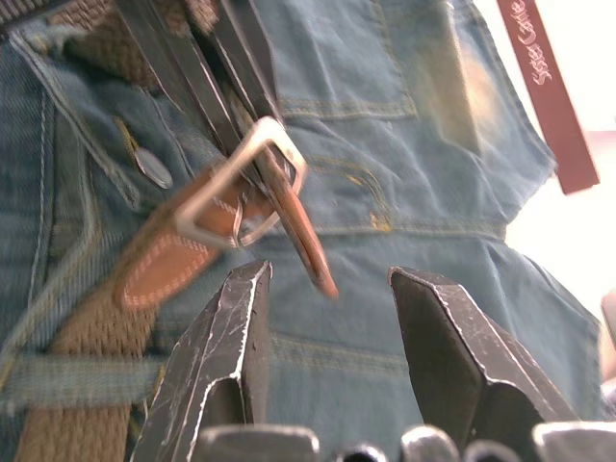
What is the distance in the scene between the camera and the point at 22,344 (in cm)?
12.3

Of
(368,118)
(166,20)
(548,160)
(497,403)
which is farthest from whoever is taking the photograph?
(548,160)

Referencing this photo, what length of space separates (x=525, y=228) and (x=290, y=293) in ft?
0.87

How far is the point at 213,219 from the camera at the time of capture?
0.12 meters

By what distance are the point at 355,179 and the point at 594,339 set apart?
0.999 feet

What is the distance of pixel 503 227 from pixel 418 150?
99mm

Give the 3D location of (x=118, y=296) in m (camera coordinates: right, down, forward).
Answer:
(-0.068, 0.024, 0.135)

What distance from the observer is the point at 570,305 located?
356 millimetres

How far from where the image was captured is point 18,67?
14.0 cm

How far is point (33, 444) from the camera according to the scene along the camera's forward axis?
0.388 ft

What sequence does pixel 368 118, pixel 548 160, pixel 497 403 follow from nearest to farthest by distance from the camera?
1. pixel 497 403
2. pixel 368 118
3. pixel 548 160

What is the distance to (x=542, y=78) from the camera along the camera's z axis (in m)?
0.44

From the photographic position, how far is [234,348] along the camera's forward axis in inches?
2.46

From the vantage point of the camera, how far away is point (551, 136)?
0.43 m

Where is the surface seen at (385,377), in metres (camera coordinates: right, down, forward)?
(0.042, 0.082, 0.208)

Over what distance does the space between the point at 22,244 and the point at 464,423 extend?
14.5 centimetres

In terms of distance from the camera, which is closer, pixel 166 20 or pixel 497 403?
pixel 497 403

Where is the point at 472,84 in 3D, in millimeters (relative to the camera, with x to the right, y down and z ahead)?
(155, -138, 358)

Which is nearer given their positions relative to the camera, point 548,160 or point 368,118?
point 368,118

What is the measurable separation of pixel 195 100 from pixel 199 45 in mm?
16

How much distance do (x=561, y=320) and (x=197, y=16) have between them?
37.8 cm

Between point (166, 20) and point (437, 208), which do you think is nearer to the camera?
point (166, 20)

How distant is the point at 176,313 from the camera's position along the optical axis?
15.3 centimetres
